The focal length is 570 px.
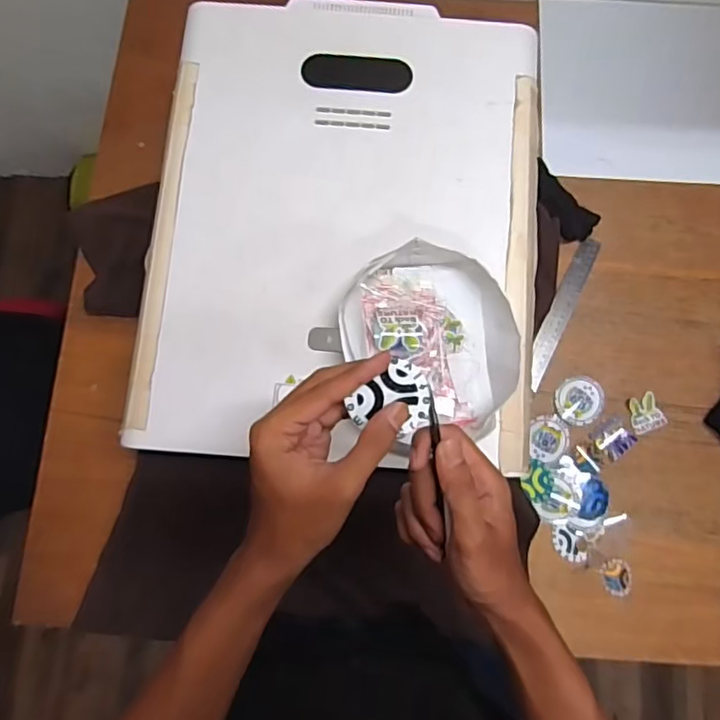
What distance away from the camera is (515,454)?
1.849 ft

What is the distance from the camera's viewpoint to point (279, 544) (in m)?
0.36

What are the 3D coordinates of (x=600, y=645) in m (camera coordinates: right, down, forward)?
(0.284, 0.334, 0.691)

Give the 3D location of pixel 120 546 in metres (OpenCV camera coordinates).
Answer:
(-0.277, 0.214, 0.684)

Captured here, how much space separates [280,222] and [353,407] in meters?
0.29

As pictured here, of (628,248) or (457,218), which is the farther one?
(628,248)

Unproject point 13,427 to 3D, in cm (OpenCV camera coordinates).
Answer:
(-63.0, 12.1, 106.5)

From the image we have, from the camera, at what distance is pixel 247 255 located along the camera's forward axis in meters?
0.60

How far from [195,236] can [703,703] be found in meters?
1.59

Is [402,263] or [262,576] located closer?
[262,576]

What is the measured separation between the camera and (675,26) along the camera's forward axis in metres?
0.80

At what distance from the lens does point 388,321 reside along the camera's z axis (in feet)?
1.83

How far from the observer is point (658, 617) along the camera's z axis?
2.278 ft

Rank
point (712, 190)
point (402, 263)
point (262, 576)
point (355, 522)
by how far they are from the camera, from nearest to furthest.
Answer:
point (262, 576), point (402, 263), point (355, 522), point (712, 190)

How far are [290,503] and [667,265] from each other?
2.105 feet

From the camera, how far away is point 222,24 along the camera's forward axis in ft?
2.08

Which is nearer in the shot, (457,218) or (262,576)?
(262,576)

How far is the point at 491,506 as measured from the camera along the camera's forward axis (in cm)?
38.5

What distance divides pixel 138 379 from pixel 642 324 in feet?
2.02

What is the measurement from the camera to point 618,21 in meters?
0.81

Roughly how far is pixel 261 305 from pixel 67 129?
1.53m

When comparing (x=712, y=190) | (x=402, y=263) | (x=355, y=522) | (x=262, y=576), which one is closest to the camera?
(x=262, y=576)

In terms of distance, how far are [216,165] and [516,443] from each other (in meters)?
0.43
